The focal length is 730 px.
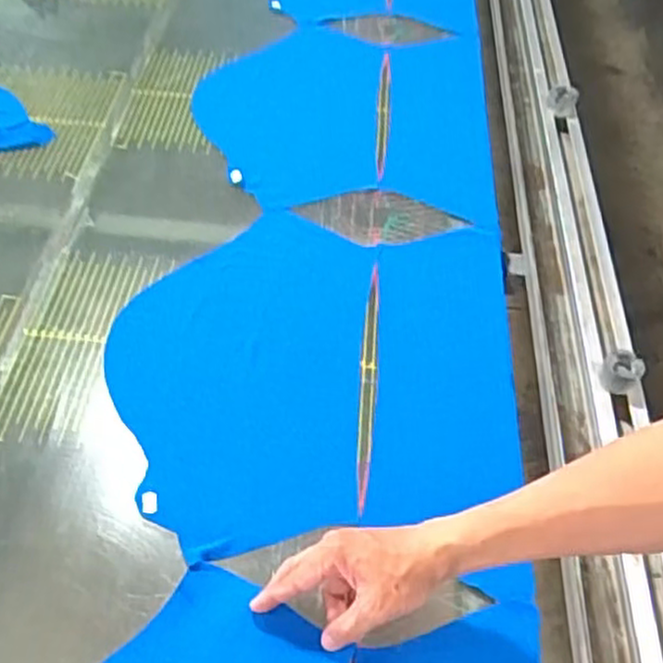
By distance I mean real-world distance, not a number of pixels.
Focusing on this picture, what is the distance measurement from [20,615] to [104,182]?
1.932 feet

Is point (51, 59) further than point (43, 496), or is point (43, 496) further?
point (51, 59)

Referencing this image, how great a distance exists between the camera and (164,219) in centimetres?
97.7

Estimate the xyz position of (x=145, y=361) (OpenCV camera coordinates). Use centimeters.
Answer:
(-20.2, 3.3, 78.3)

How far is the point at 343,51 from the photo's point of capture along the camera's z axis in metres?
1.216

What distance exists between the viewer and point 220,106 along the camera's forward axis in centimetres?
113.8

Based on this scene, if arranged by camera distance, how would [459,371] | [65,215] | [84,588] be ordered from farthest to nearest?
[65,215], [459,371], [84,588]

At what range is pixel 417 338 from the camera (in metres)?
0.871

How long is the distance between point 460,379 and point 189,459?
335 millimetres

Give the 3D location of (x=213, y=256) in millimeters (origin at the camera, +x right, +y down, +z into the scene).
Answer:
(-143, -89, 880)

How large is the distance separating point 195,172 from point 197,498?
504 mm

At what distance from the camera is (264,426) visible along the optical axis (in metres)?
0.753

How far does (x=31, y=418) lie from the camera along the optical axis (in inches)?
28.78

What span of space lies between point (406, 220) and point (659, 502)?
56.3 centimetres

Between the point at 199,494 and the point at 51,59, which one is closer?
the point at 199,494

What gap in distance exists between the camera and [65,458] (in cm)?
69.9

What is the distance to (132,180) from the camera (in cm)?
99.3

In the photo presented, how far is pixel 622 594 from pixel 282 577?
303mm

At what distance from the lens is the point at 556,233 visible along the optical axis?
0.948m

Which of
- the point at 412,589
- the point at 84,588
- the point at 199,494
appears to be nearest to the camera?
the point at 412,589

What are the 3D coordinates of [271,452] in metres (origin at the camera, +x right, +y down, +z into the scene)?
(-0.061, 0.123, 0.731)

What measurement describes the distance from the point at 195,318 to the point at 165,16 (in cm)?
73.1

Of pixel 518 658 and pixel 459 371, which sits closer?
pixel 518 658
